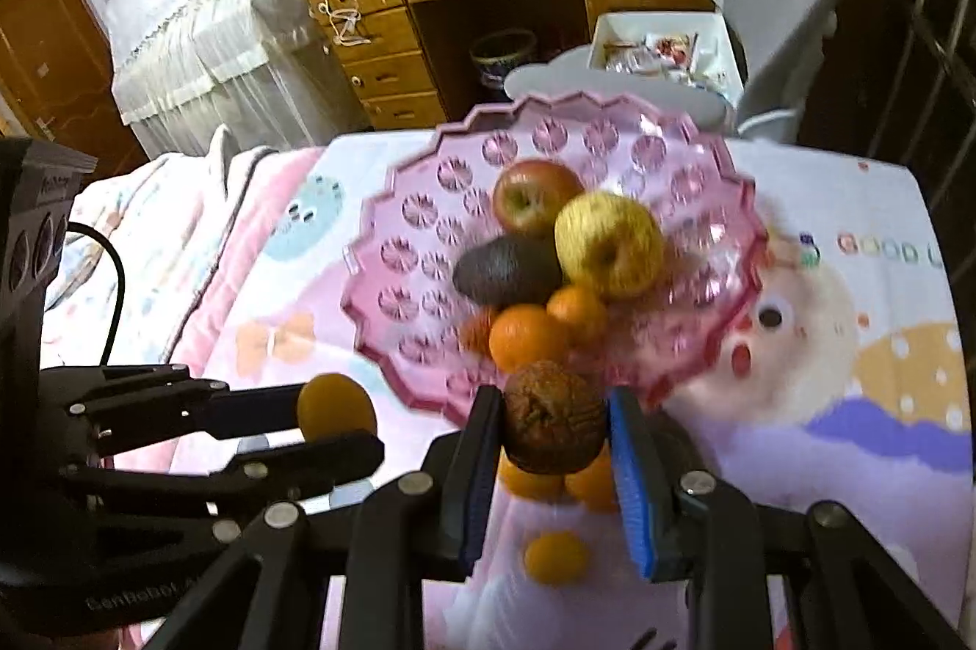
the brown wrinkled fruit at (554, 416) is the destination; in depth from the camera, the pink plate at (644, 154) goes closer
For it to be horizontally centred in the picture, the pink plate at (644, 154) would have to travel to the left.
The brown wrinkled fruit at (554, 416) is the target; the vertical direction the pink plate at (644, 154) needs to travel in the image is down.
